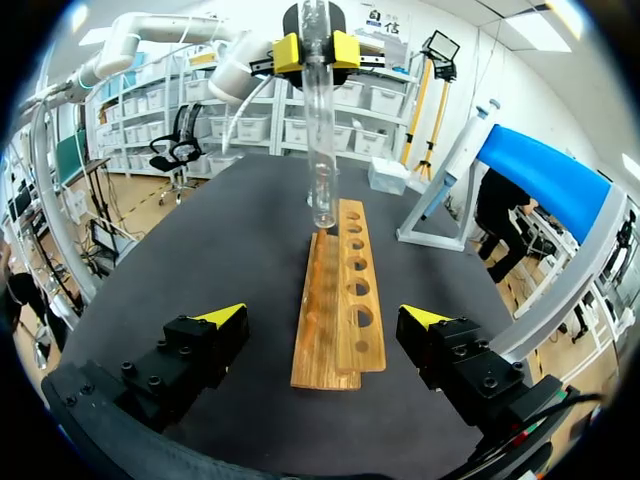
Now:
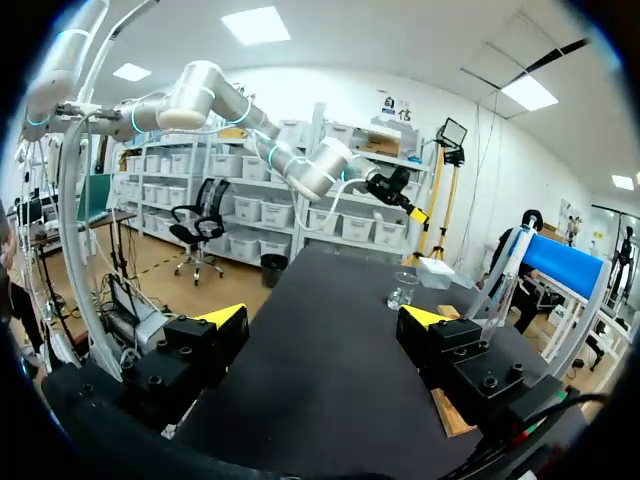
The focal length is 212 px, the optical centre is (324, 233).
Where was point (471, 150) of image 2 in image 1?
[468, 72]
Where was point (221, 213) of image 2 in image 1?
[197, 136]
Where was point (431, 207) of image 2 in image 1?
[415, 118]
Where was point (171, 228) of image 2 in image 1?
[151, 161]
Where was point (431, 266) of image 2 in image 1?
[383, 165]
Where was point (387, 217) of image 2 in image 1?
[368, 126]
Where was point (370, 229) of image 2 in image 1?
[349, 137]
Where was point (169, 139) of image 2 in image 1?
[143, 80]
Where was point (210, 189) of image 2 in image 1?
[185, 115]
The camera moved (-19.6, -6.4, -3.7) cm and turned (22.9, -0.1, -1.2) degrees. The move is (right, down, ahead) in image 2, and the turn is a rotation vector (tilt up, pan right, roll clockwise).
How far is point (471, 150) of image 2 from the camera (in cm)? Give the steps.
In image 1: (468, 72)
Lens distortion: too large to triangulate
Estimated depth ≈ 207.3 cm
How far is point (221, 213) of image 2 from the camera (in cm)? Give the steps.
In image 1: (197, 136)
Lens distortion: too large to triangulate
Estimated depth ≈ 206.5 cm
